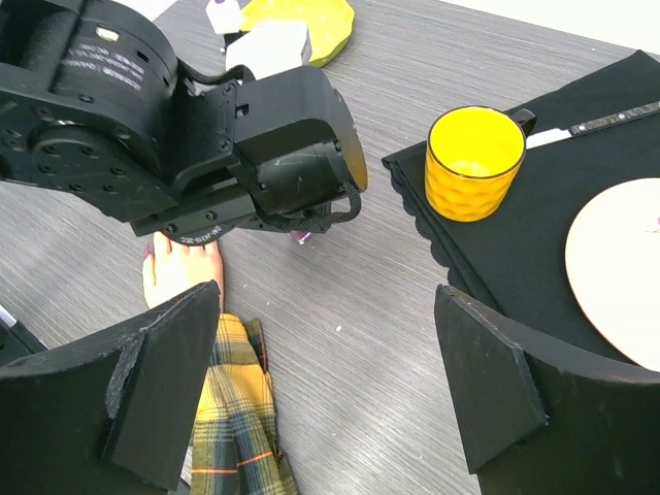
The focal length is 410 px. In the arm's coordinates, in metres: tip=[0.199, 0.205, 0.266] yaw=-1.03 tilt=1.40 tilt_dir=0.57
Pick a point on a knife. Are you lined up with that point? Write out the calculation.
Knife: at (541, 138)
Spot straight below the gripper: (372, 403)
Offset right in the image ≈ 0.207 m
Offset up in the image ≈ 0.280 m
Image right, in the arm's axes = (cos(yaw), sin(yaw)) = (cos(-1.03), sin(-1.03)) = (0.515, -0.857)
Image up, in the arm's axes = (-sin(yaw), cos(yaw)) = (0.857, 0.515)
Move = offset right × image right + offset up × image up = 0.207 × (0.515, -0.857) + 0.280 × (0.857, 0.515) = (0.347, -0.033) m
New position = tip + move = (0.199, 0.205) + (0.347, -0.033) = (0.546, 0.172) m
Length of the move = √(0.347² + (-0.033)²) = 0.349 m
Lined up (within 0.02 m)? 0.349 ≥ 0.02, so no
